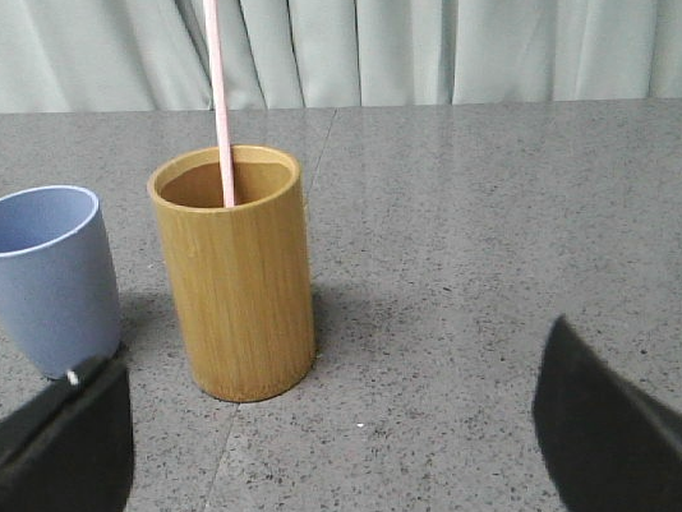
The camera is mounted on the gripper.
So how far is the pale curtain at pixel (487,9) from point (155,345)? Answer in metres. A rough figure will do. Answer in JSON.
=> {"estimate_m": 0.51}
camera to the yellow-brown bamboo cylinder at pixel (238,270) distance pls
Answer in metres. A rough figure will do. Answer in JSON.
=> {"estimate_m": 0.32}
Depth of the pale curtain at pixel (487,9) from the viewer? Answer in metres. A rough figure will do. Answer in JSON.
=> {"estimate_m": 0.68}
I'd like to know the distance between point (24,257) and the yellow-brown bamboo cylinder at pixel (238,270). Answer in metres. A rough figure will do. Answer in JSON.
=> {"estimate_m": 0.11}
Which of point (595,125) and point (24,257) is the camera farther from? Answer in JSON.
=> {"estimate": "point (595,125)"}
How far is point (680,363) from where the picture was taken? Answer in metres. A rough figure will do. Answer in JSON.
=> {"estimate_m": 0.38}
